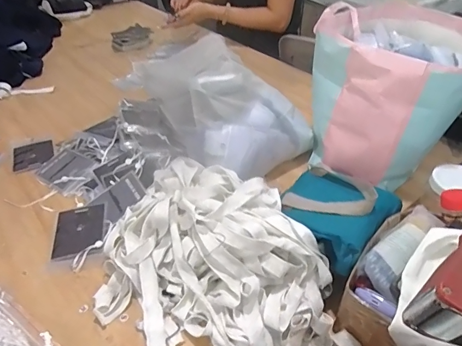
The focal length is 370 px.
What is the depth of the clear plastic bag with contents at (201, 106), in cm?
79.2
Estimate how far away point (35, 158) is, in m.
0.801
